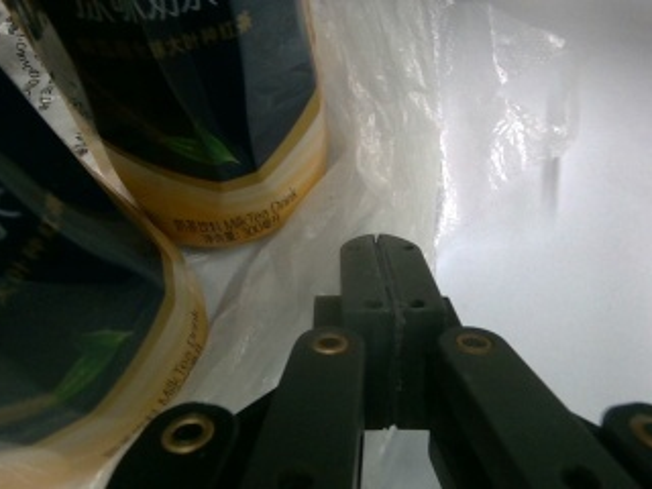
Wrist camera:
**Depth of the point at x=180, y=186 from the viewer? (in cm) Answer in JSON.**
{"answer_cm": 9.5}

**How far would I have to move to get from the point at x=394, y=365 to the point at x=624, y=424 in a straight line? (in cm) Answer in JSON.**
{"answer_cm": 3.4}

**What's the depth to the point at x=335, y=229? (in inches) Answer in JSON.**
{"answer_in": 4.2}

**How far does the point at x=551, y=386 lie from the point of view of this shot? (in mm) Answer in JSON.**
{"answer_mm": 107}

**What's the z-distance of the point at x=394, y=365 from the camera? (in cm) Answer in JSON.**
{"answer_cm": 7.7}

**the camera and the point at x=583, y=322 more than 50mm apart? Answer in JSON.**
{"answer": true}

